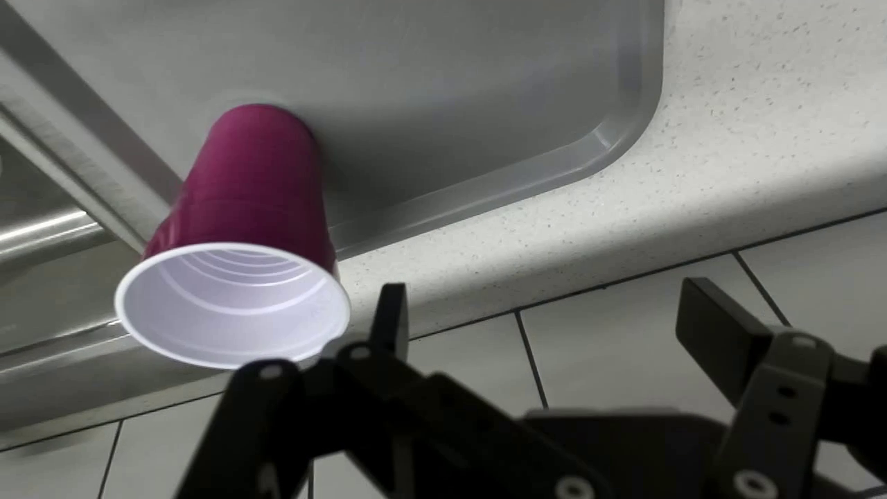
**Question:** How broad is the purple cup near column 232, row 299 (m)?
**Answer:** 0.087m

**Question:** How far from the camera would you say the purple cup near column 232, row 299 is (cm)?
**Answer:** 26.0cm

